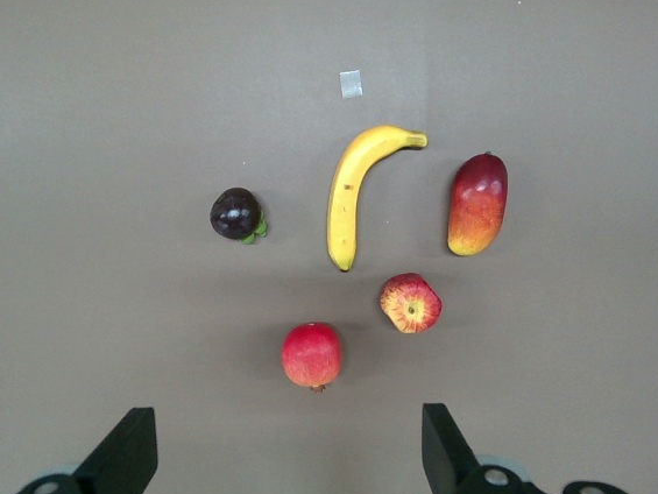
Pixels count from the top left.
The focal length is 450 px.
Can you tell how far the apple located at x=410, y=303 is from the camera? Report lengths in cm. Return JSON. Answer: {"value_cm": 52.5}
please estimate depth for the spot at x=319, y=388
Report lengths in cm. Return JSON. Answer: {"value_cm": 56.9}
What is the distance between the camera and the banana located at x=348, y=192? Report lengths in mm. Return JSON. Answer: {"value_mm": 530}
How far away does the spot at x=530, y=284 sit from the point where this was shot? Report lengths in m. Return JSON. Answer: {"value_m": 0.580}
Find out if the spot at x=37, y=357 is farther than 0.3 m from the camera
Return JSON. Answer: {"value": true}
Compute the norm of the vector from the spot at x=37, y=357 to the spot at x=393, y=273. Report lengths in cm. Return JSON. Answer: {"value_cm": 50.4}
